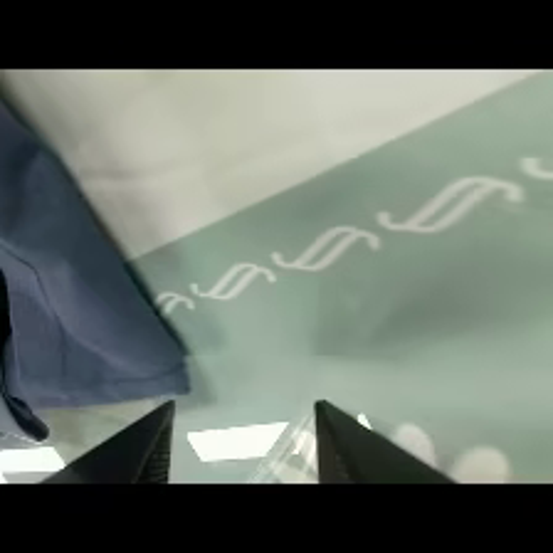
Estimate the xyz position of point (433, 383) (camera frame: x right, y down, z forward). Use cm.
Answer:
(6.3, 2.5, 18.5)

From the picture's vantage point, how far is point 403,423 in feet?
0.655

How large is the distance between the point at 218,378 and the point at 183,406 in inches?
1.22

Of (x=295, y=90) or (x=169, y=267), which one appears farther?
(x=169, y=267)

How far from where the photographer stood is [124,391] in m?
0.249

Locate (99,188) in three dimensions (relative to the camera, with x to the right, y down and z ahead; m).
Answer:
(-0.053, -0.045, 0.214)

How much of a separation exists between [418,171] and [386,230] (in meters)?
0.020

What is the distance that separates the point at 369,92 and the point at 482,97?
0.028 m

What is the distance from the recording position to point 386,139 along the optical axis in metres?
0.152

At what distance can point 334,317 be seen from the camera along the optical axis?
0.627 feet

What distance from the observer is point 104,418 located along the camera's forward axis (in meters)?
0.300

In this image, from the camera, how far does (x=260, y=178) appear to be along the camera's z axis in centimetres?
17.8

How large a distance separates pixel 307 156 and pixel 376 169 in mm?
21

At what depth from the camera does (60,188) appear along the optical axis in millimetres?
208

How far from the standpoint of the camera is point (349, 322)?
0.620 ft

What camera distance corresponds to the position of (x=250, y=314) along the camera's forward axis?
209 mm

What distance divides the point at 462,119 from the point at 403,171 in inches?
0.78

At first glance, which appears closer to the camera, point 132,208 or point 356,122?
point 356,122

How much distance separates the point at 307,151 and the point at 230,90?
0.096 ft

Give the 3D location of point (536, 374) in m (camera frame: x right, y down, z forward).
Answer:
(0.087, 0.020, 0.166)
